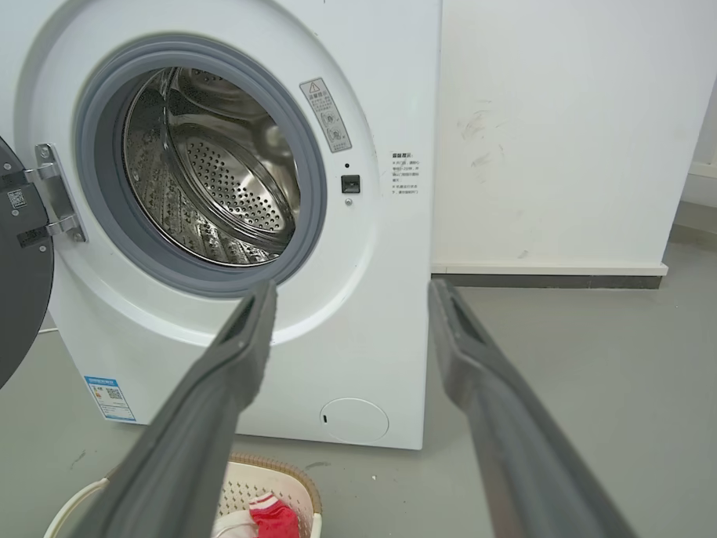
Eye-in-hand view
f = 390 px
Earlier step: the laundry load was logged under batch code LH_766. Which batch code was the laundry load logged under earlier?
The laundry load was logged under batch code LH_766.
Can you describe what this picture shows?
A robot's two gripper fingers reach toward an open, front-loading white washing machine with an empty-looking metal drum, with a basket holding some red and white fabric on the grey floor below.
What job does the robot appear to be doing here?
Apparently loading or unloading laundry.
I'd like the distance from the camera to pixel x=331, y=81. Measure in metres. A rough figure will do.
0.42 m
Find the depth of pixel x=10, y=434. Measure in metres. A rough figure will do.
0.75 m
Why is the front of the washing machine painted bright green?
It's white, not green.
